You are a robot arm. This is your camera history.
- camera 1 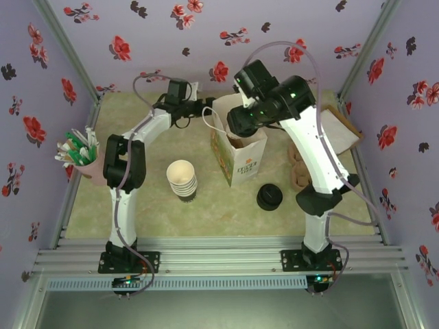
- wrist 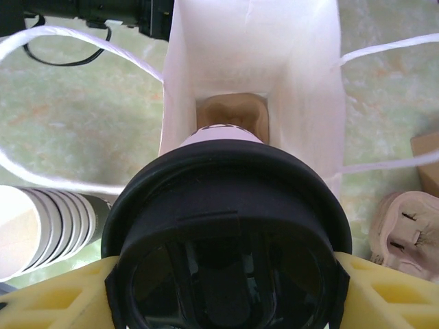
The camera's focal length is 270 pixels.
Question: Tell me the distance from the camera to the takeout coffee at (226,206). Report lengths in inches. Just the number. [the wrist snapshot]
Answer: 2.7

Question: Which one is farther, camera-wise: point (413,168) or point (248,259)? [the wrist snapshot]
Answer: point (413,168)

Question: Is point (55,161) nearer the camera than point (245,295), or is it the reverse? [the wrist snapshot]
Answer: point (245,295)

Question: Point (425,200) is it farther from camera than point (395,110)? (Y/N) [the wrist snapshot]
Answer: N

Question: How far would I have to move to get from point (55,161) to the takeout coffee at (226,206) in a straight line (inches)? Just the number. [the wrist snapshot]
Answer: 18.6

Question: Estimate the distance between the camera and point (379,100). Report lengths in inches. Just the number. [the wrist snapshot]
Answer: 17.5

